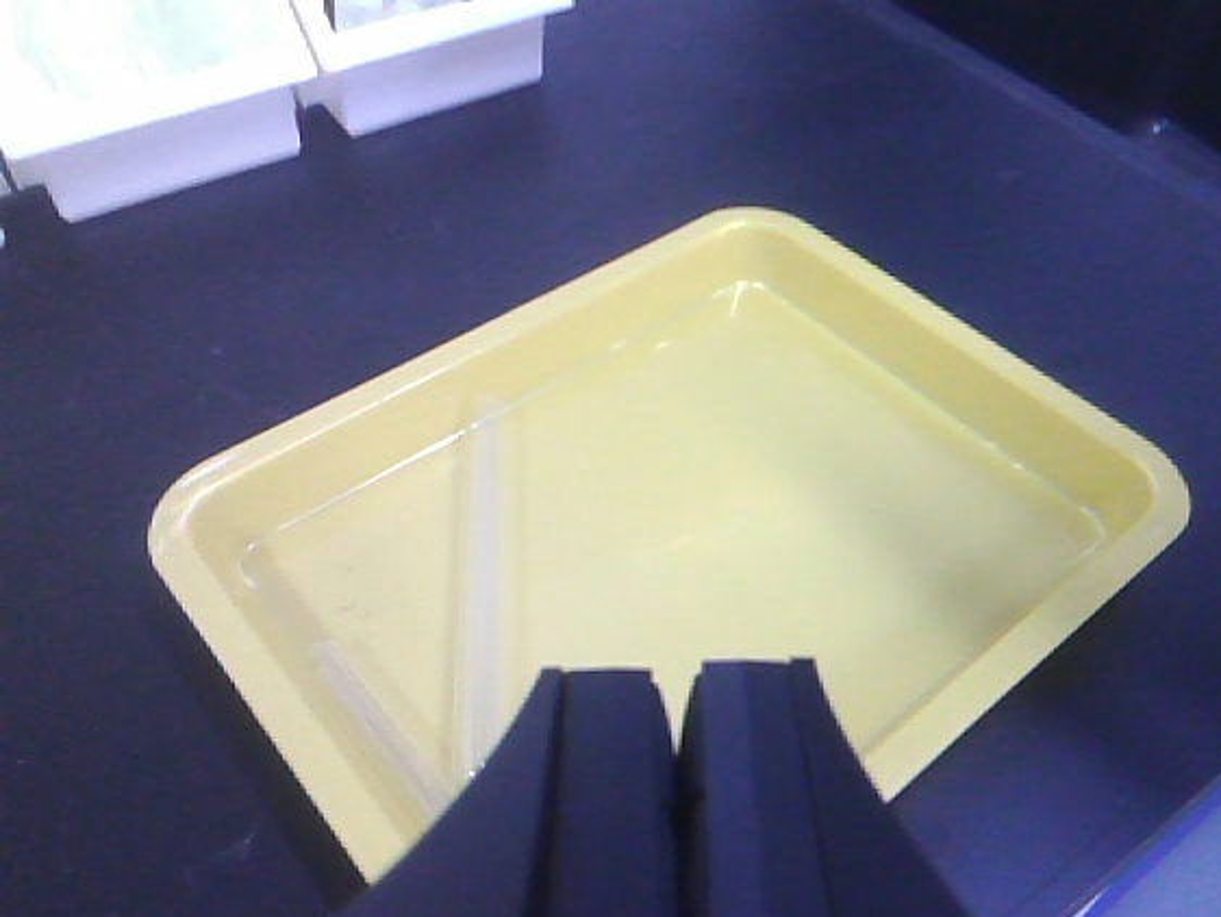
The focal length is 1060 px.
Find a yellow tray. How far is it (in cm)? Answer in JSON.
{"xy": [731, 446], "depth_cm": 45.8}
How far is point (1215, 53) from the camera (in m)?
1.03
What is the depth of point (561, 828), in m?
0.09
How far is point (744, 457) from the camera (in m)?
0.45
